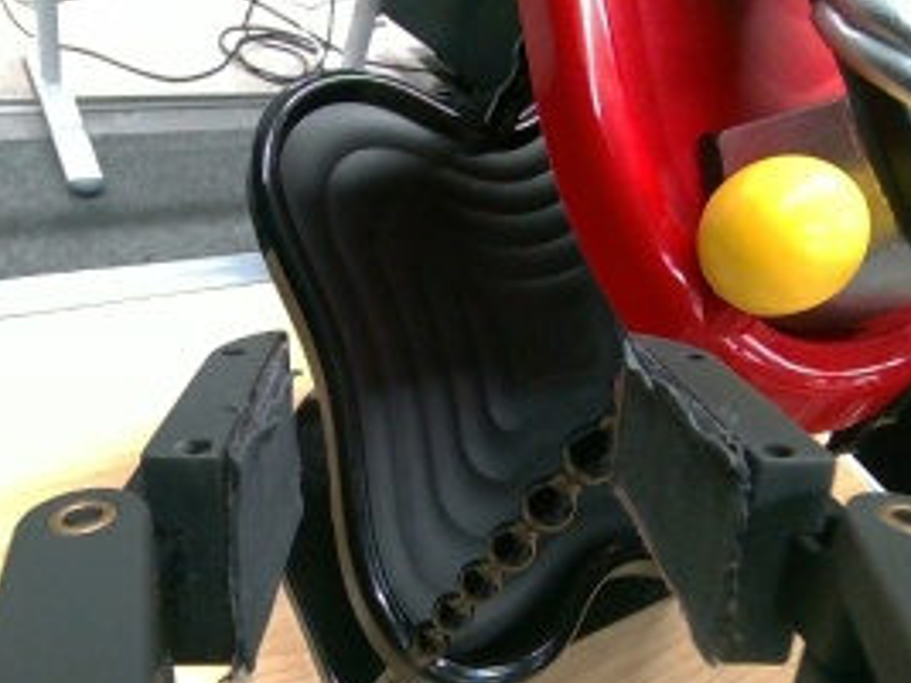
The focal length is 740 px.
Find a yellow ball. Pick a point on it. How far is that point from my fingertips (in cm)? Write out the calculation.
Where the fingertips would meet: at (475, 416), depth: about 11.2 cm
Yellow ball: at (783, 237), depth: about 14.1 cm
Forward = object depth - fingertip depth = 14.1 - 11.2 = 2.9 cm
Right of the fingertips: about 6.1 cm
Down from the fingertips: about -3.4 cm
Total distance = sqrt(forward^2 + right^2 + down^2) = sqrt(2.9^2 + 6.1^2 + (-3.4)^2) = 7.6 cm
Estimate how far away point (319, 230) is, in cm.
34.7
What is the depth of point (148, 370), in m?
0.494
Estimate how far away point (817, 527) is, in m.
0.078
